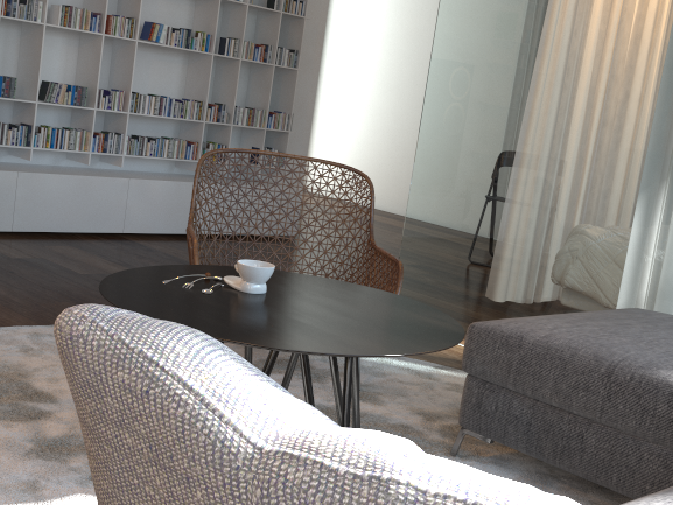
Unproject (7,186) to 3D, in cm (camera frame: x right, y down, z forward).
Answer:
(-163, -33, 532)

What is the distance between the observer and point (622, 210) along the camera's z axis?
3824 millimetres

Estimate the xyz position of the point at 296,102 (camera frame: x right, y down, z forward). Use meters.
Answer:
(-0.26, -1.01, 6.97)

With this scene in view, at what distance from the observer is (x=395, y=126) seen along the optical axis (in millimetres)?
9105

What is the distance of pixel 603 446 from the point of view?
102 inches

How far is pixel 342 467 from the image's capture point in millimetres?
485

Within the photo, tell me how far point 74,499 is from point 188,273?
62cm

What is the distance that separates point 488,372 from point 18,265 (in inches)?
104

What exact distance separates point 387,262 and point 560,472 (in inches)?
41.2

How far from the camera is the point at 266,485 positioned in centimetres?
50

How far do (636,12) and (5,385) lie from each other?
2.53m

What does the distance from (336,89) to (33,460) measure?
7432mm

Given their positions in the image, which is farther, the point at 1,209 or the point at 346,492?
the point at 1,209

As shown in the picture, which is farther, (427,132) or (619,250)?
(427,132)

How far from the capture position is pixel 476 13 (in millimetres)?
4322

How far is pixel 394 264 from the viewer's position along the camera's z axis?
3560 millimetres

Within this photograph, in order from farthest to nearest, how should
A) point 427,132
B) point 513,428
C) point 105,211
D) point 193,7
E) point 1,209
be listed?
1. point 193,7
2. point 105,211
3. point 1,209
4. point 427,132
5. point 513,428

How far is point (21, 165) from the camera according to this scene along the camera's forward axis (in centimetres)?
567

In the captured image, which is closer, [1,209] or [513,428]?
[513,428]

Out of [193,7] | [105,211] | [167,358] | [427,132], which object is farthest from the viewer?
[193,7]

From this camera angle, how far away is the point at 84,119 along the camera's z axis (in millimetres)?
5778

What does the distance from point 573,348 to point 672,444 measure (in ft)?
1.22

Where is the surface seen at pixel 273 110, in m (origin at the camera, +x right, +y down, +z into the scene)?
(-0.40, -0.92, 6.78)
